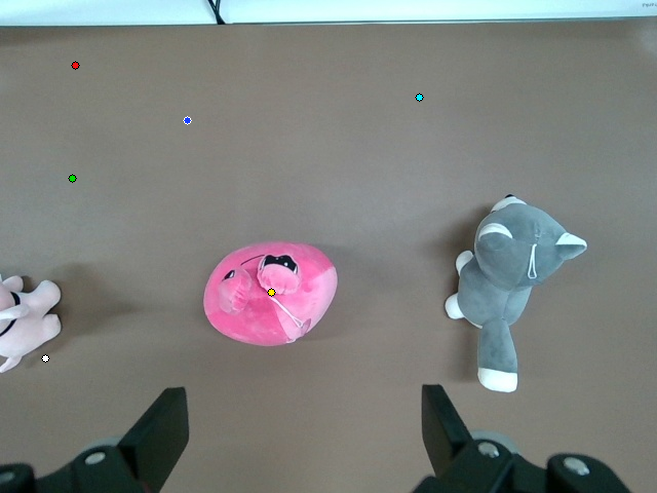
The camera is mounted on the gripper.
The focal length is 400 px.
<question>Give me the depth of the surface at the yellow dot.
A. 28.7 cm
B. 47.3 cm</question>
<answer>B. 47.3 cm</answer>
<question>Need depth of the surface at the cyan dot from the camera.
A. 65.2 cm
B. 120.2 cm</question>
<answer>A. 65.2 cm</answer>
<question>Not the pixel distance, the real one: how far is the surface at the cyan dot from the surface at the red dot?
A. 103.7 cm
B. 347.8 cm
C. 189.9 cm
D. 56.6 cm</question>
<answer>D. 56.6 cm</answer>
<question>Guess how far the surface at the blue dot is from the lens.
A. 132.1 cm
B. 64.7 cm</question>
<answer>B. 64.7 cm</answer>
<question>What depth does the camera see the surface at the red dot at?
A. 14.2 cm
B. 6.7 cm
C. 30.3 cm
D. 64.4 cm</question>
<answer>D. 64.4 cm</answer>
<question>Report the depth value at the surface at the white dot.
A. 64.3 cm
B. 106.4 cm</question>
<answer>A. 64.3 cm</answer>
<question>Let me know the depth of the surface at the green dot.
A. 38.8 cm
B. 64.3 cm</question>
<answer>B. 64.3 cm</answer>
